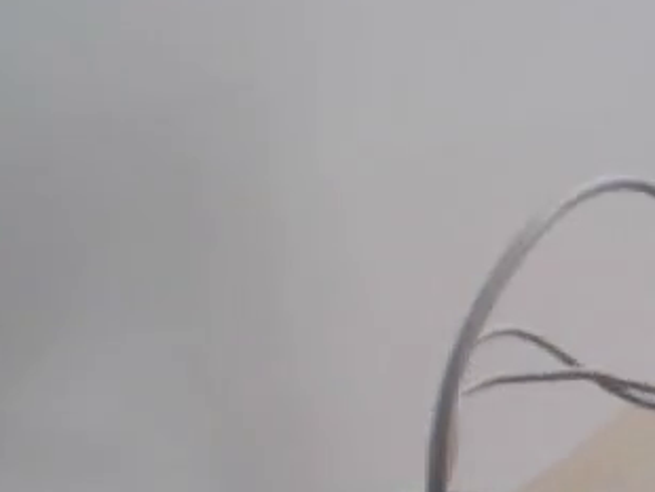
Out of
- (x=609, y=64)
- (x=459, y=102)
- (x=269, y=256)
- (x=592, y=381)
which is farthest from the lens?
(x=592, y=381)

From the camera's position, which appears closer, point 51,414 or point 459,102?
point 51,414

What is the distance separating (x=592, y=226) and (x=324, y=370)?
245mm

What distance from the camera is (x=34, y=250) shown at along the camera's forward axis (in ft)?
1.635

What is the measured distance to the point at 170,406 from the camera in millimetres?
561

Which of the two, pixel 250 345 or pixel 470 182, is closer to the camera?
pixel 250 345

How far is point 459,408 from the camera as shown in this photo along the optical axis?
2.292 ft

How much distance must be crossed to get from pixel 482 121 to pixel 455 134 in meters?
0.024

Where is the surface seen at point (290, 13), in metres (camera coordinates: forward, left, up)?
(0.552, 0.019, 0.120)

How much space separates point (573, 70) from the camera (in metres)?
0.692

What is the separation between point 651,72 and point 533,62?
0.126 m

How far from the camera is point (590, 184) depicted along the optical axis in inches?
27.84

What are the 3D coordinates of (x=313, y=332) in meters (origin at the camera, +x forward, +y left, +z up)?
(0.608, 0.008, -0.051)

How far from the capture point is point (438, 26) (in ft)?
2.015

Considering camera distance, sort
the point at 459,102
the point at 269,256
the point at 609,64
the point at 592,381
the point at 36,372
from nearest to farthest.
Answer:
1. the point at 36,372
2. the point at 269,256
3. the point at 459,102
4. the point at 609,64
5. the point at 592,381

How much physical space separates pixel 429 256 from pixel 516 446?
18.4 cm

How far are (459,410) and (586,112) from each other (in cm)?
22.3

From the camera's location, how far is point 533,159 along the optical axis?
687 mm

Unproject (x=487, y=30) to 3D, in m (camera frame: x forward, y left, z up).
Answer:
(0.637, -0.098, 0.132)

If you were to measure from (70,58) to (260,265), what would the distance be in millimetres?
151

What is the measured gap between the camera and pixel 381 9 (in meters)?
0.587

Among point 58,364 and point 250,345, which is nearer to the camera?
point 58,364

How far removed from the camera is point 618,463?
2.577 ft
